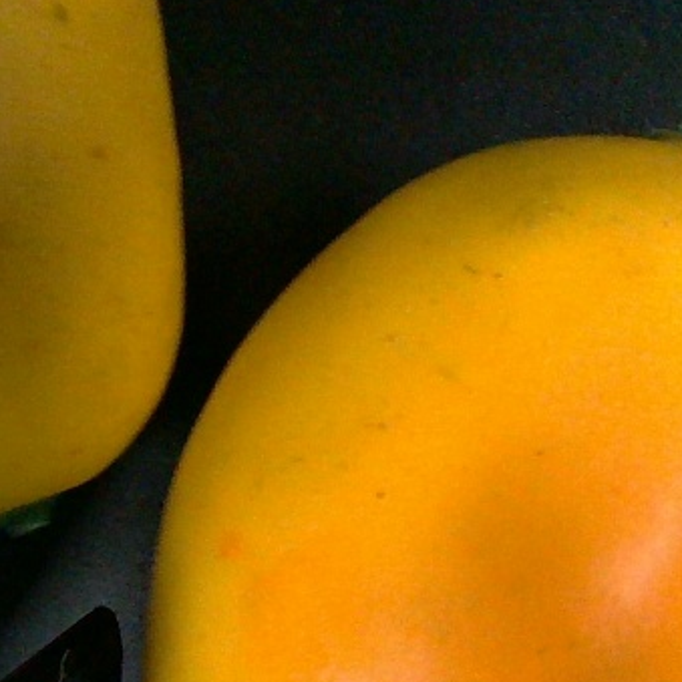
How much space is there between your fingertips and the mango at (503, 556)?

45mm

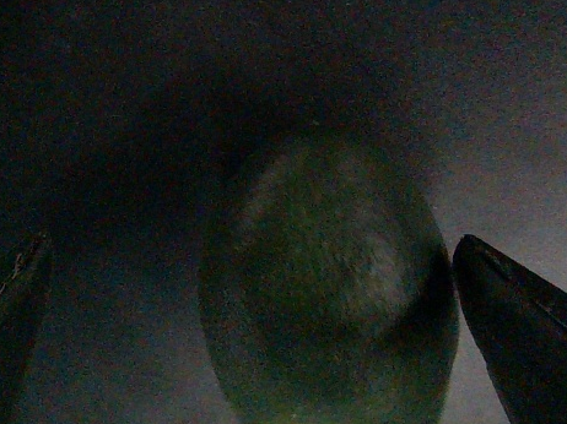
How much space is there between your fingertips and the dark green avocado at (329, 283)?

19mm

